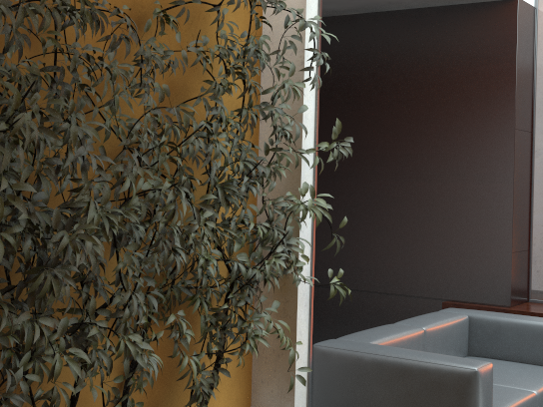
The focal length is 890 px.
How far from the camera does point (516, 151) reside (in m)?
7.01

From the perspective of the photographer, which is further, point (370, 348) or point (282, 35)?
point (370, 348)

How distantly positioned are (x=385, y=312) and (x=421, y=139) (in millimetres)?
1489

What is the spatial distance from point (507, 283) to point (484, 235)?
41cm

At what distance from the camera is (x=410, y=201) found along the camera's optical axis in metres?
7.42

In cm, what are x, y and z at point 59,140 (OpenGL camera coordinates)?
(-66, 20, -272)

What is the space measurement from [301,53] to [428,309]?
12.0 ft

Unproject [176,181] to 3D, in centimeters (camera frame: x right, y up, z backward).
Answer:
(-42, 10, -387)

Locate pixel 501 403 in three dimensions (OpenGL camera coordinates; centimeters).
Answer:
(121, -105, -478)

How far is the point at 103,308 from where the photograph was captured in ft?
10.1

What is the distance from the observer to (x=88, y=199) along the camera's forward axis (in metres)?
2.76

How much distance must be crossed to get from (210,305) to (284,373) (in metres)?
0.77

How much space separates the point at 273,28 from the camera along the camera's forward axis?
4.36 m

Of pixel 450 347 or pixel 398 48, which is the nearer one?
pixel 450 347

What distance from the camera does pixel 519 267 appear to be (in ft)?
23.5

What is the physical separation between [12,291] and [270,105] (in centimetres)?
145

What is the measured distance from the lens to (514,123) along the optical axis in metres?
6.95

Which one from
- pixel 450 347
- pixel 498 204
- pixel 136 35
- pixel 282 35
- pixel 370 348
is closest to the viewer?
pixel 136 35

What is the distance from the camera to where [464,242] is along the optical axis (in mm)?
7179

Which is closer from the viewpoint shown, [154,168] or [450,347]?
[154,168]

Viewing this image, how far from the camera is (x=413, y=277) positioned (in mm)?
7415

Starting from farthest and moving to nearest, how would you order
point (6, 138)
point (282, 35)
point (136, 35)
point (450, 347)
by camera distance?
point (450, 347) → point (282, 35) → point (136, 35) → point (6, 138)

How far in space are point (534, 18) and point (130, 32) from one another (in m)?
5.11
